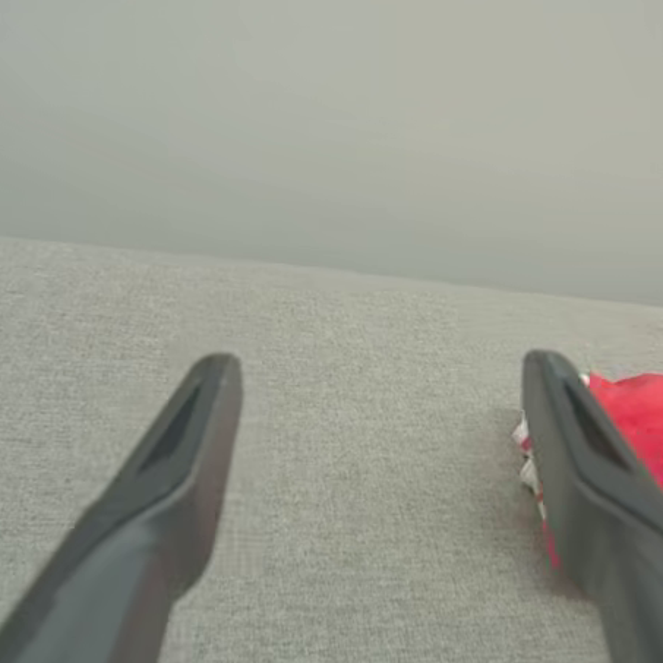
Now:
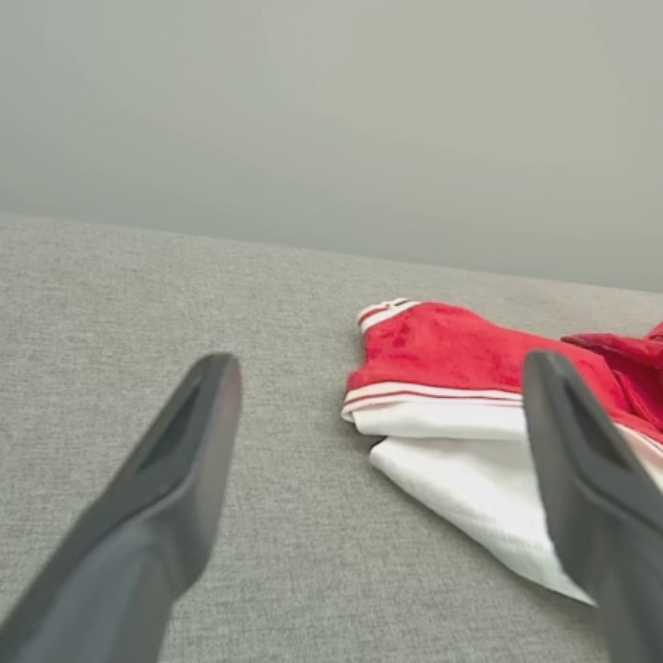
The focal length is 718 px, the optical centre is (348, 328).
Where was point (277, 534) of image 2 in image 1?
[438, 542]
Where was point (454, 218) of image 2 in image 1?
[564, 247]
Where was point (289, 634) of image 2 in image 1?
[458, 630]
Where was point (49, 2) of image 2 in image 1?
[191, 60]
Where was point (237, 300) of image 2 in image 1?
[378, 329]
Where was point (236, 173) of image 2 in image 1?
[355, 209]
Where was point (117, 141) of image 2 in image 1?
[248, 183]
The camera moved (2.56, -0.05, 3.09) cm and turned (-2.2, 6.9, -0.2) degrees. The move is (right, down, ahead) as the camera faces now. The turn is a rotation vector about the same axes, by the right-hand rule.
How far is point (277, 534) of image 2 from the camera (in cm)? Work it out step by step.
Same point in image 1: (438, 542)
Lens distortion: small
With the camera's turn undone = (438, 542) rotated by (2.2, -6.9, 0.2) degrees = (350, 511)
Shift in x = 350 - 277 = 73 px
Pixels from centre = 350 - 348 = 2 px
Depth = (focal length × move right - pixels from centre × move ahead) / shift = (718 × 2.56 - 2 × 3.09) / 73 = (1838.08 - 6.18) / 73 = 1831.9 / 73 = 25.1 cm
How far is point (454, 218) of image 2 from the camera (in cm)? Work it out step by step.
Same point in image 1: (564, 247)
Lens distortion: small
With the camera's turn undone = (564, 247) rotated by (2.2, -6.9, 0.2) degrees = (474, 222)
Shift in x = 474 - 454 = 20 px
Pixels from centre = 474 - 348 = 126 px
Depth = (focal length × move right - pixels from centre × move ahead) / shift = (718 × 2.56 - 126 × 3.09) / 20 = (1838.08 - 389.34) / 20 = 1448.74 / 20 = 72.4 cm
